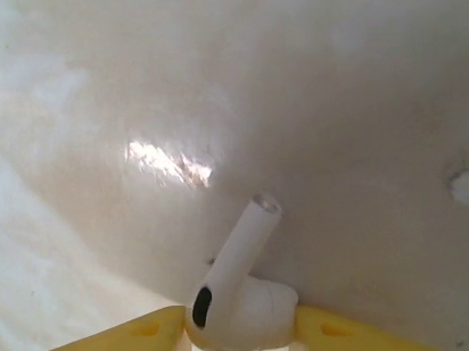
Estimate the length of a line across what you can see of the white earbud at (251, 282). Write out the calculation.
Actual size ~ 1.9 cm
Edge pixels: (215, 261), (295, 307)
Apparent size = sqrt((295 - 215)**2 + (307 - 261)**2) = 92 px
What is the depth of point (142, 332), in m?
0.079
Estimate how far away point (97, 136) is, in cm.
9.4
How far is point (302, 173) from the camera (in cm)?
8.1
